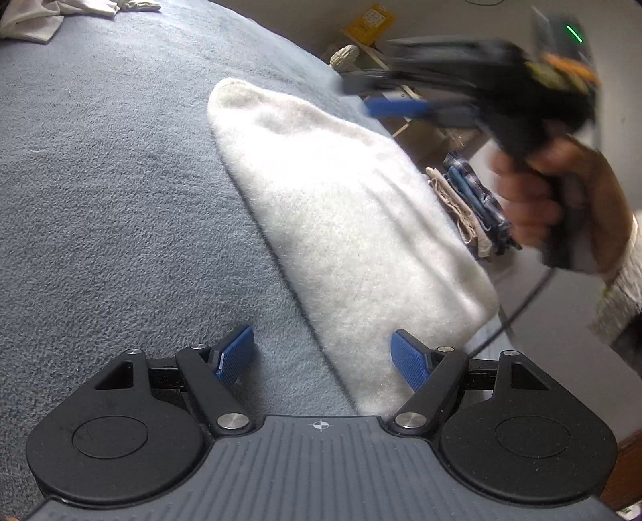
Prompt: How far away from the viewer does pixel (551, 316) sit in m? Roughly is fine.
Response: Approx. 1.45 metres.

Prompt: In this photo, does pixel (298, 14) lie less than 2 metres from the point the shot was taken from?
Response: Yes.

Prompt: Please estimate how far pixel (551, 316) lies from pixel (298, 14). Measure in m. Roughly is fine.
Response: Approx. 2.31 metres.

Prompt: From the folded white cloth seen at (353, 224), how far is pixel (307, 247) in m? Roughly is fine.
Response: Approx. 0.04 metres.

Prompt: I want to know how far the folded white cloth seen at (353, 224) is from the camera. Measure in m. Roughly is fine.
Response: Approx. 0.20 metres.

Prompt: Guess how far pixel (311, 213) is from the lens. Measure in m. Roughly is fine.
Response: Approx. 0.19 metres.

